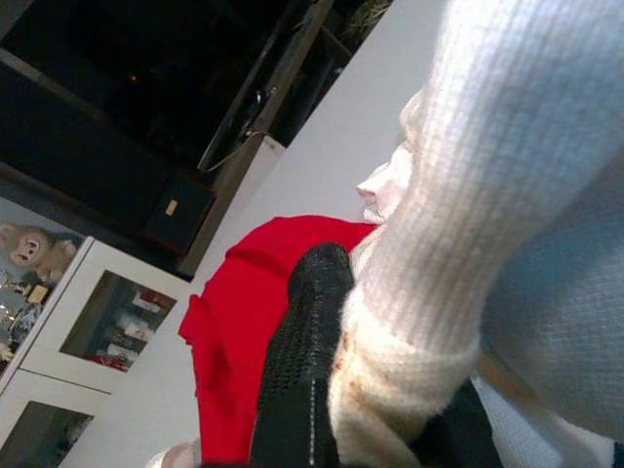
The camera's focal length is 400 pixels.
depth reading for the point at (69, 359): 1.002 m
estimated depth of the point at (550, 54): 0.047 m
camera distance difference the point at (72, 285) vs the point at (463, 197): 0.972 m
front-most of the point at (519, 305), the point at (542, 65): The point at (542, 65)
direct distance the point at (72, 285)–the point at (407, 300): 1.164 m
